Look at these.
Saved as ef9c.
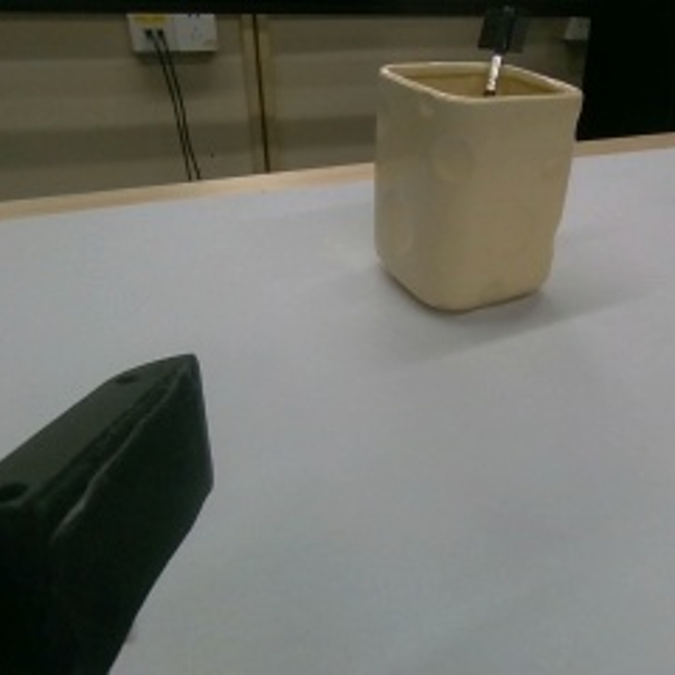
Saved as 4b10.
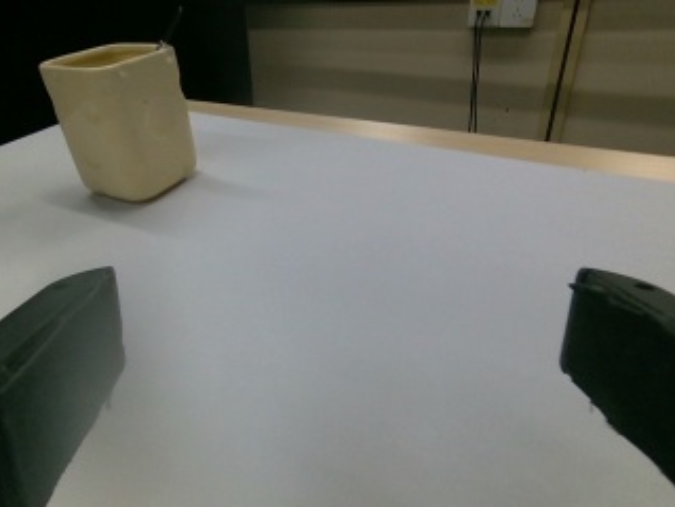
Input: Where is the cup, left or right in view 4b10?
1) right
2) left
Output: 2)
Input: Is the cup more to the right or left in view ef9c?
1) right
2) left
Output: 1)
